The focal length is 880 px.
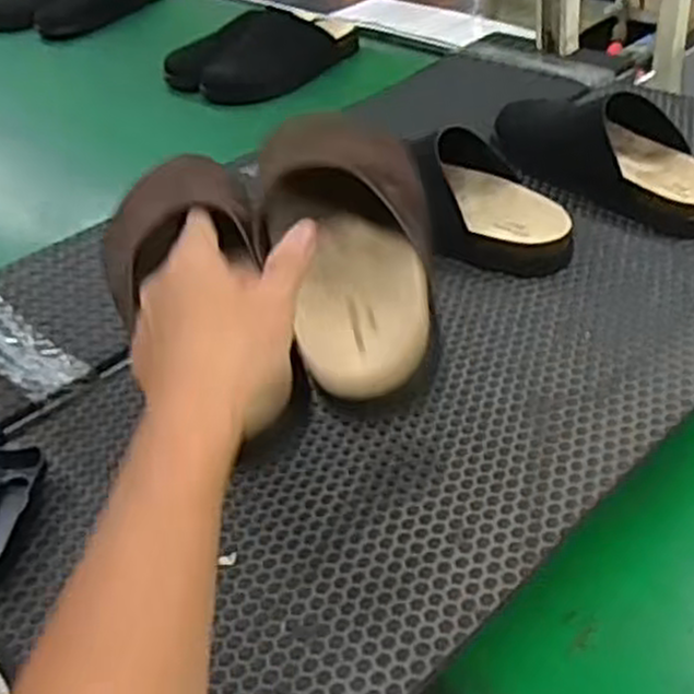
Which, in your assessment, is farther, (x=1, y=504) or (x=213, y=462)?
(x=1, y=504)

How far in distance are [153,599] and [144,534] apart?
2.5 centimetres

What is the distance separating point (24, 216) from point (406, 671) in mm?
822

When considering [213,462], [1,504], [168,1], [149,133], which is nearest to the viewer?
[213,462]

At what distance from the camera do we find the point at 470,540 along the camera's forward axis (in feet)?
1.838

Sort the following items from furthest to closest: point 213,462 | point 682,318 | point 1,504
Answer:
point 682,318 → point 1,504 → point 213,462

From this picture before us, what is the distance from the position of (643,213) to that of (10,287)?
614mm

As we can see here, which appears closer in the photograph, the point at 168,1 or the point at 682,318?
the point at 682,318

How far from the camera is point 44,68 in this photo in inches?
59.65

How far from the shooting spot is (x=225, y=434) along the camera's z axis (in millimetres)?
365

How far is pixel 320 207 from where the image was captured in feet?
1.977

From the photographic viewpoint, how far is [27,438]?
0.684m

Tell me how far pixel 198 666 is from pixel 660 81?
3.564 feet

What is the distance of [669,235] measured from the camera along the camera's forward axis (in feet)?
2.648

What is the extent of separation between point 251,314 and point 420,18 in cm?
115.5

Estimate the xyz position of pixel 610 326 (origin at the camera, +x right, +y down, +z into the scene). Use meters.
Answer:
(0.218, -0.017, 0.712)

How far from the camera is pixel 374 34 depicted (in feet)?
4.575

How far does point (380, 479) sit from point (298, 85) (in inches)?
34.20

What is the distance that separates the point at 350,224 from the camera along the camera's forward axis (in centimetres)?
57.7

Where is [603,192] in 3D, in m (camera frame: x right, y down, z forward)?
(0.253, -0.152, 0.851)

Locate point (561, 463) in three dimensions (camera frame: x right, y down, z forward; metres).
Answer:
(0.150, 0.082, 0.602)

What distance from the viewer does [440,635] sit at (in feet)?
1.675

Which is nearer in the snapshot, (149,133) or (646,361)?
(646,361)
